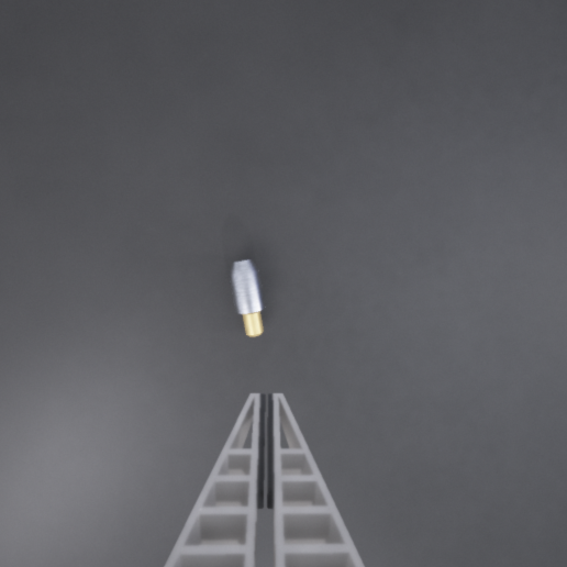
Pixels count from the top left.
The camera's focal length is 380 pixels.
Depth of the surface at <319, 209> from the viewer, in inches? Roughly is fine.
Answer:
The camera is 8 in from the surface at <319, 209>.
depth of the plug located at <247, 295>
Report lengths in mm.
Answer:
Its depth is about 196 mm.
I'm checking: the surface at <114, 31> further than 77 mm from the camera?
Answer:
yes
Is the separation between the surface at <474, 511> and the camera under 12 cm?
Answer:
no
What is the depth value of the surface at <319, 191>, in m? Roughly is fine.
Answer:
Roughly 0.21 m from the viewpoint.
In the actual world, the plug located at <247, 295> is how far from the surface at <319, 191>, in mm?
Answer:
Just about 69 mm.
